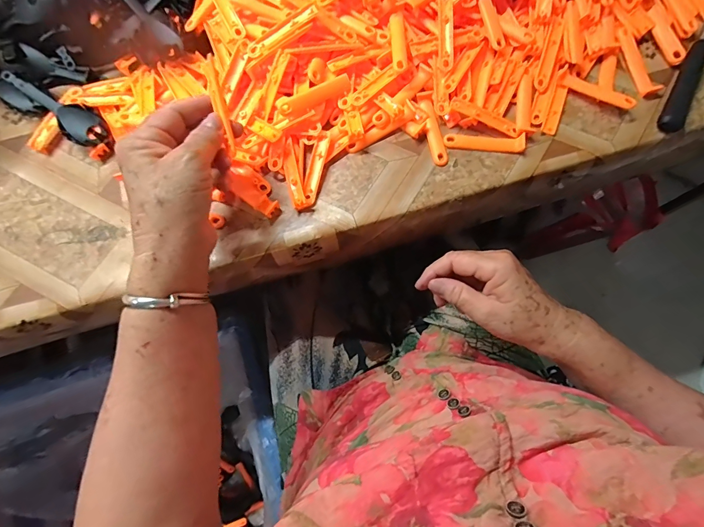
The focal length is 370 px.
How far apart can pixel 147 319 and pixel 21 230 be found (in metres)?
0.23

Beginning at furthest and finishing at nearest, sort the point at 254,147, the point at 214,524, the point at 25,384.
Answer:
the point at 25,384 > the point at 254,147 > the point at 214,524

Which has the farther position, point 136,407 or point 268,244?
point 268,244

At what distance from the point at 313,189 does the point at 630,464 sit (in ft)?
1.04

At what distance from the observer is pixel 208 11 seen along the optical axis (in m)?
0.38

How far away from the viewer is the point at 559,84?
38.3 cm

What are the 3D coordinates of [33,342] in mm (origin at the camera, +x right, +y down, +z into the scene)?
(-322, 81, 390)

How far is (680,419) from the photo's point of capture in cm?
28.3

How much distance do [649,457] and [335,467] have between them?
0.20 meters

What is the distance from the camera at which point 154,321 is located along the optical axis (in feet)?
0.82

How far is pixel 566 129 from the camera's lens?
0.37 meters

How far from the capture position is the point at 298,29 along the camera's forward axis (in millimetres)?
362

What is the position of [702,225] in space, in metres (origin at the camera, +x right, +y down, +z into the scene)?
(1.118, -0.122, 1.133)

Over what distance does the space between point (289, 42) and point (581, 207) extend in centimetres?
80.6

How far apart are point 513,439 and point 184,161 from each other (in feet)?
0.94

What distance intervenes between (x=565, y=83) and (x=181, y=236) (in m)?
0.40

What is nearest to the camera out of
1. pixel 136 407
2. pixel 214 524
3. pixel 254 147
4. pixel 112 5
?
pixel 136 407

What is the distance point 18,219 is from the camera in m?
0.38

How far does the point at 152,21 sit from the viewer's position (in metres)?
0.39

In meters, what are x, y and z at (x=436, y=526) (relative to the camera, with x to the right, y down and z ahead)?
(0.050, 0.155, 0.212)

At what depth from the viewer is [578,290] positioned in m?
1.09

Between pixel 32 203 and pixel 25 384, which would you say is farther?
pixel 25 384

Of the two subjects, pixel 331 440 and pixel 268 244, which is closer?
pixel 268 244
